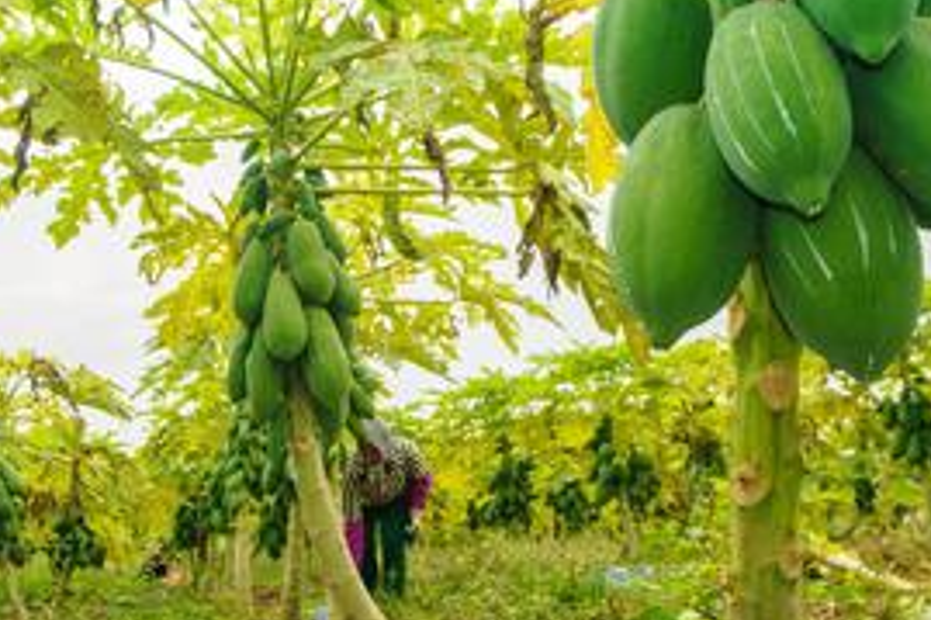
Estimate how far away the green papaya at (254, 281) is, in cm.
347.9
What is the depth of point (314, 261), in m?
3.469
